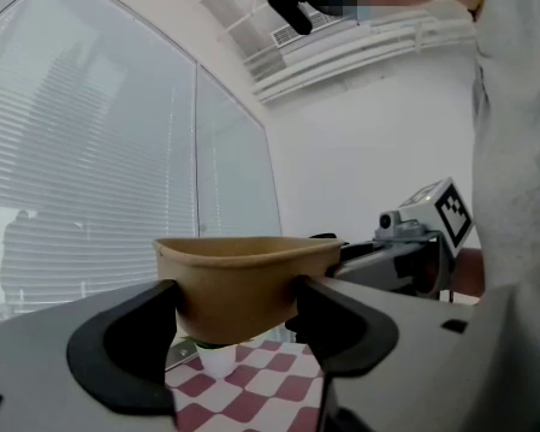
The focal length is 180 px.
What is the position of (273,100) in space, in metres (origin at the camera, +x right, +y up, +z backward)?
(0.088, 1.485, -2.083)

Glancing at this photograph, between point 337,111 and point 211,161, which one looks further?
point 337,111

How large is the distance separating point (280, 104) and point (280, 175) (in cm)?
97.8

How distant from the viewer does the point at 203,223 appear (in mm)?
847

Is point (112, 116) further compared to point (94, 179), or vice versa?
point (112, 116)

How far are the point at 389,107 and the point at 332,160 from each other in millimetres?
869

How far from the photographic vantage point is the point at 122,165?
0.497 meters

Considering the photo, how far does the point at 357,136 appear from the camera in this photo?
1.715 metres

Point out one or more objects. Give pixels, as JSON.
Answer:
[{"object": "blinds", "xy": [37, 170]}]

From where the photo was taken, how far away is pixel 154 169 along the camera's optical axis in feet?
2.059

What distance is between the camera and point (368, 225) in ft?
5.398

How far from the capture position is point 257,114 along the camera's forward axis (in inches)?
68.34

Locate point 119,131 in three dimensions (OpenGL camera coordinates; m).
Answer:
(-0.551, 0.309, -0.487)

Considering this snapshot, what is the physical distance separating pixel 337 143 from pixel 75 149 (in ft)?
6.632

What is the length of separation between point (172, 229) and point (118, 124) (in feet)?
1.555

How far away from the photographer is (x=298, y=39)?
4.108ft

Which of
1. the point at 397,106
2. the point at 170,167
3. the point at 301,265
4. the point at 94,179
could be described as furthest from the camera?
the point at 397,106

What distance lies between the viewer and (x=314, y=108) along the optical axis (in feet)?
6.206
